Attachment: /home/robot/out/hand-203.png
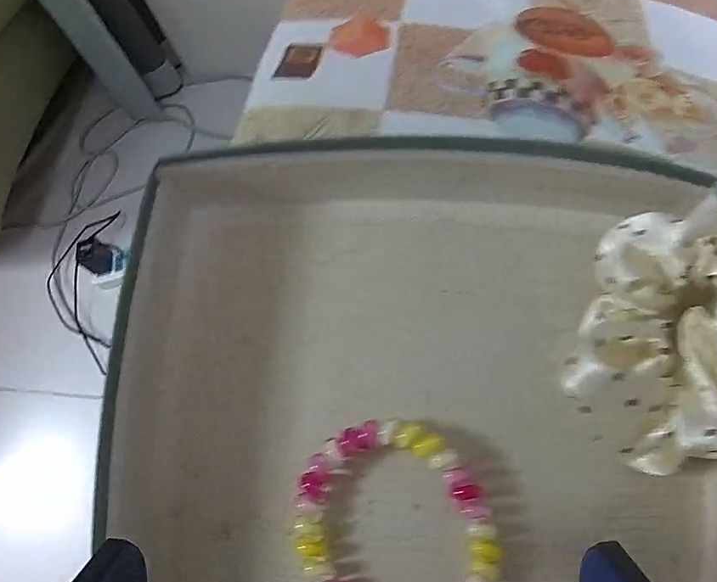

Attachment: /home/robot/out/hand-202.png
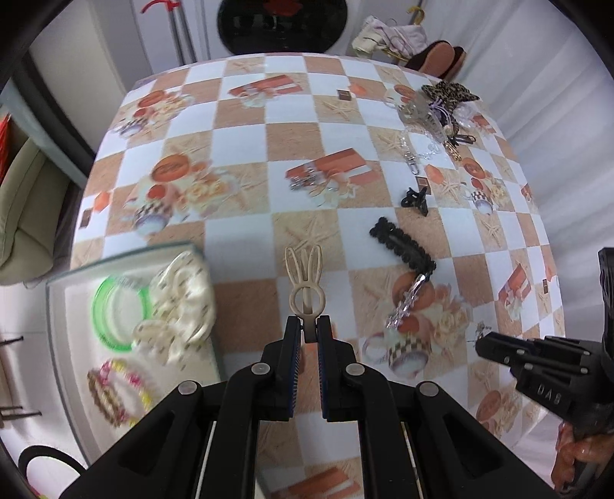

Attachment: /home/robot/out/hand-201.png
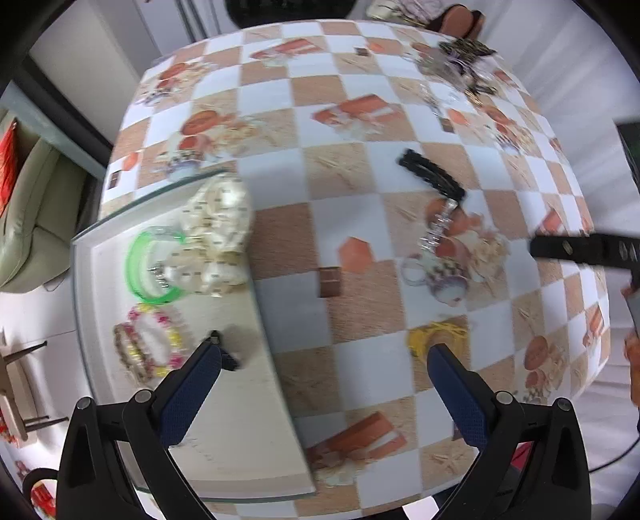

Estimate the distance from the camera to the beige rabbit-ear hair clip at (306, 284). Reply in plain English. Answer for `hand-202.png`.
12.9 cm, roughly.
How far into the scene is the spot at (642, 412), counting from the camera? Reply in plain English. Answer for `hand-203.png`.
The depth is 13.0 cm.
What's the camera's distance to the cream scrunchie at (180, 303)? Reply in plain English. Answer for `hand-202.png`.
Its depth is about 14.7 cm.
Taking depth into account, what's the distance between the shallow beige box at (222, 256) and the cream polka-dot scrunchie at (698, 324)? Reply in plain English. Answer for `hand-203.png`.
Around 17.1 cm, point to point.
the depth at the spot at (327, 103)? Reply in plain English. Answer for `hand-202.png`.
27.7 cm from the camera.
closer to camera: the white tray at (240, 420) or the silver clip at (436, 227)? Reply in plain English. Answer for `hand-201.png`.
The white tray is closer.
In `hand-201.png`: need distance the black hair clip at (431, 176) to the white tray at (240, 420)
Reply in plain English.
About 29.8 cm.
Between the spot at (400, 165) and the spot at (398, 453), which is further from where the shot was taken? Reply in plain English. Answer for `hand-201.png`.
the spot at (400, 165)
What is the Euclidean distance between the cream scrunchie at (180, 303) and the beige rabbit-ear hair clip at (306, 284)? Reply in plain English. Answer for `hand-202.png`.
Best guess: 9.2 cm.
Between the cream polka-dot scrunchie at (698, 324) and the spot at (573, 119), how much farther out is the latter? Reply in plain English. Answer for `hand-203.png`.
Just about 7.7 cm.
